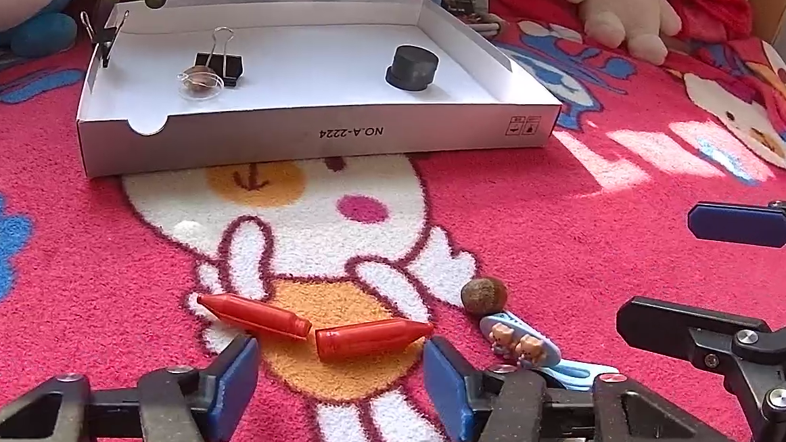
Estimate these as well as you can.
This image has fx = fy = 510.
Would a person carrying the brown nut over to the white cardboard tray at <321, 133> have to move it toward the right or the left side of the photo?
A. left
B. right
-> A. left
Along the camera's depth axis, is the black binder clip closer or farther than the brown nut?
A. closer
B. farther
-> B. farther
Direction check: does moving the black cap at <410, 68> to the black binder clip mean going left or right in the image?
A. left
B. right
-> A. left
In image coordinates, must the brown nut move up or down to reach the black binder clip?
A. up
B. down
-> A. up
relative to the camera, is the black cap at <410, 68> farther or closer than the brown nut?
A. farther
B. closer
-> A. farther
